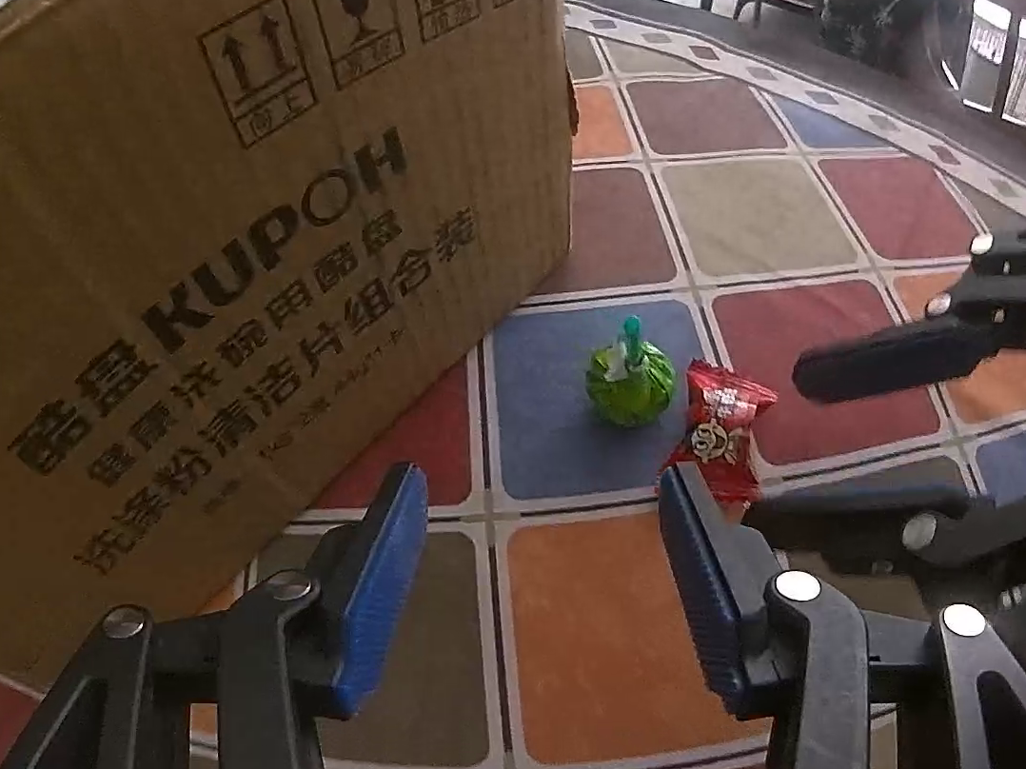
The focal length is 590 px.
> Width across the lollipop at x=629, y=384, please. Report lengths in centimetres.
2.6
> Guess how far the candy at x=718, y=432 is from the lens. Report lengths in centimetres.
15.3
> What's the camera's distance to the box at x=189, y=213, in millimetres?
87
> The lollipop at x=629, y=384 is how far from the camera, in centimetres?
15.7
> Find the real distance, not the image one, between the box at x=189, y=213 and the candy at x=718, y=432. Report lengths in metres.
0.137
